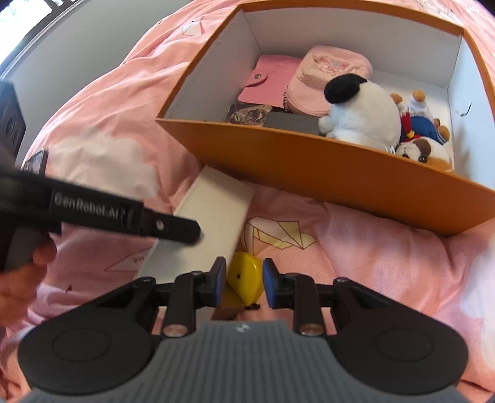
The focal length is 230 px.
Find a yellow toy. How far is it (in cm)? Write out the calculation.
Pixel: (244, 273)
Opposite edges: (243, 251), (246, 307)
Apparent size = √((246 − 243)² + (307 − 251)²) = 56 px
True size ≈ 5.6 cm
Depth = focal length × true size / apparent size = 230 × 5.6 / 56 = 23.0 cm
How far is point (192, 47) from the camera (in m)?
0.311
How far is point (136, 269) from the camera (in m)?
0.212
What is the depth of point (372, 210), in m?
0.190
